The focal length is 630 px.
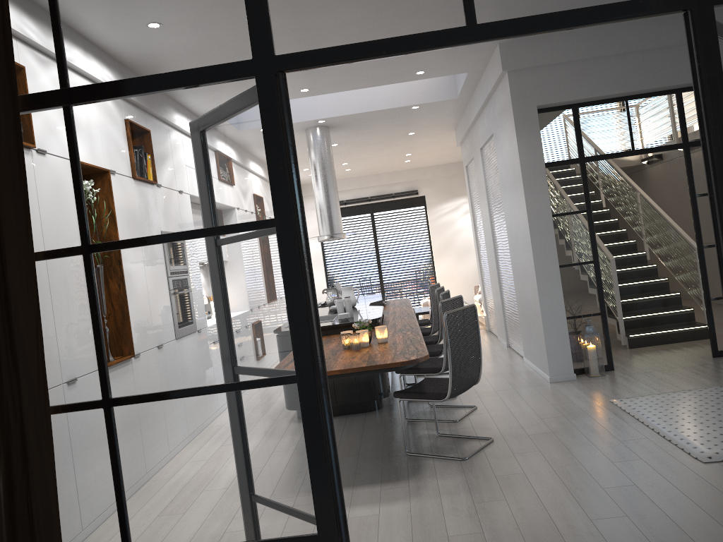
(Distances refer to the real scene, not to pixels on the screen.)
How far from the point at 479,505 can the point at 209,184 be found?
2466 mm

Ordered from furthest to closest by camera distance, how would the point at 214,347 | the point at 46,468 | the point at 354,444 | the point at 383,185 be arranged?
the point at 383,185 > the point at 354,444 > the point at 214,347 > the point at 46,468

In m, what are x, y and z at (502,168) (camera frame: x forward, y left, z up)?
(7.06, -1.59, 0.97)

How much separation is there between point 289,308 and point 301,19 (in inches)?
37.0

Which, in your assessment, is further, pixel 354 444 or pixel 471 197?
pixel 471 197

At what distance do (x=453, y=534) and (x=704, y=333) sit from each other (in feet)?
17.4

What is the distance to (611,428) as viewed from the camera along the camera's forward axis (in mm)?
4510

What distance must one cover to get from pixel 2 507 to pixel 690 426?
412 centimetres

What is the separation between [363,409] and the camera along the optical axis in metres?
5.94

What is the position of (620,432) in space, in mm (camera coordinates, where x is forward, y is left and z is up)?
(4393, -1816, -1247)

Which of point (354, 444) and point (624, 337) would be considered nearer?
point (354, 444)

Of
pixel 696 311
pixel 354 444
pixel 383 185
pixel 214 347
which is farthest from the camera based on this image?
pixel 383 185

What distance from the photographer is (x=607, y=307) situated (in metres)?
7.79

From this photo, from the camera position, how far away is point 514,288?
7.49 meters

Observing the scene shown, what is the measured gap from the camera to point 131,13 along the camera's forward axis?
207cm

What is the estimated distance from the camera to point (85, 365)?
2.08 meters

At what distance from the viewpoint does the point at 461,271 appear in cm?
1447

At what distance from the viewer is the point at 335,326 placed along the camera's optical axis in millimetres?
5785

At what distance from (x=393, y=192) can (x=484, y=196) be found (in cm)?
599

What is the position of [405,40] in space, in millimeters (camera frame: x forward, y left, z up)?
(2008, -142, 687)

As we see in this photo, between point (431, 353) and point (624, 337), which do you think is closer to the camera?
point (431, 353)

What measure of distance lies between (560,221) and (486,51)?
1.86 m

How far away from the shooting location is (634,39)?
602cm
